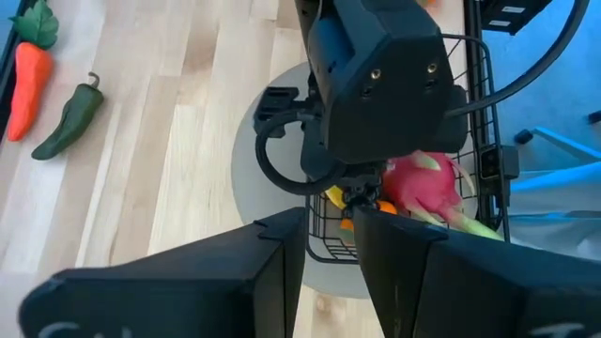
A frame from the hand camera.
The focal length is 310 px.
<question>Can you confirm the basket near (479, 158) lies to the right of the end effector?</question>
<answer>Yes.</answer>
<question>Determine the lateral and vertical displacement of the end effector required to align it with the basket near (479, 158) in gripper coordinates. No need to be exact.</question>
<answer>0.26 metres right, then 0.08 metres down.</answer>
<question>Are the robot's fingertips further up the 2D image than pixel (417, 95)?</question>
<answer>No.</answer>
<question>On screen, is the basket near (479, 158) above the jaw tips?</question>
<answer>Yes.</answer>
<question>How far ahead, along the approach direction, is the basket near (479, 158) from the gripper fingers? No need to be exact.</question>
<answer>Approximately 0.35 metres.</answer>
